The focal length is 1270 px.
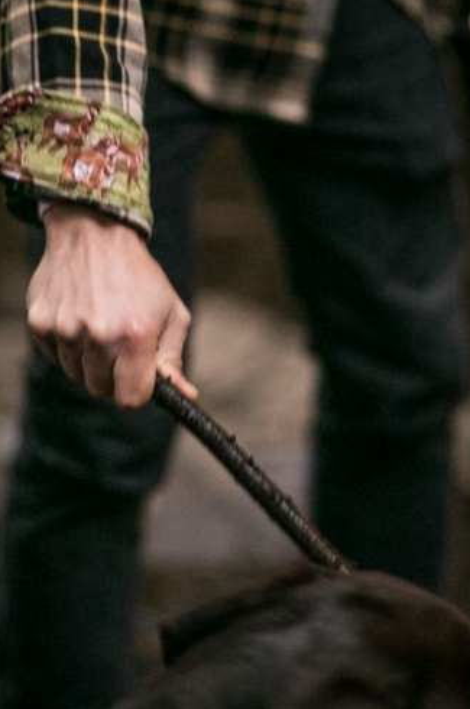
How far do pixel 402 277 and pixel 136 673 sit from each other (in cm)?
73

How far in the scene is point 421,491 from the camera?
6.84ft

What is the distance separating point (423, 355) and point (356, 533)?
350 millimetres

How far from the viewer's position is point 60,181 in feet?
4.06

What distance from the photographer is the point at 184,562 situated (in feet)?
9.33

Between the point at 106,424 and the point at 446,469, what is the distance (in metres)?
0.69

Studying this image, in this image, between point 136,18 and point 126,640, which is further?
point 126,640

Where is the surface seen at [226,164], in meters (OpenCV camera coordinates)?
(-0.03, -0.68, 4.53)

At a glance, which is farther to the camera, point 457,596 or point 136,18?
point 457,596

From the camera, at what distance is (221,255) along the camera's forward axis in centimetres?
401

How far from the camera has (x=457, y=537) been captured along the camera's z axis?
2950 millimetres

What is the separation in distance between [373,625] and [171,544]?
163 cm

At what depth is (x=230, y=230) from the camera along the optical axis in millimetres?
4139

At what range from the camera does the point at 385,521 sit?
6.86 feet

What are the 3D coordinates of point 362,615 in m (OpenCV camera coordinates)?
(0.12, 0.26, 1.29)

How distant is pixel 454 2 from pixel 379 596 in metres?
1.08

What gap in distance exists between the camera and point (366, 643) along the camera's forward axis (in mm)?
1277

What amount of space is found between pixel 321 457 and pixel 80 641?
516mm

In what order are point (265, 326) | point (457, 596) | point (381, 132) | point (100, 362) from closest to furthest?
point (100, 362), point (381, 132), point (457, 596), point (265, 326)

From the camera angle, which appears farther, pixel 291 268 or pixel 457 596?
pixel 457 596

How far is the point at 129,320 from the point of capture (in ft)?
3.93

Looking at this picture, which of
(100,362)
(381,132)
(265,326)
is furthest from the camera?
(265,326)

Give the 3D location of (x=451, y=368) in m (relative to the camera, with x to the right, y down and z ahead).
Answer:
(0.33, 0.02, 1.97)
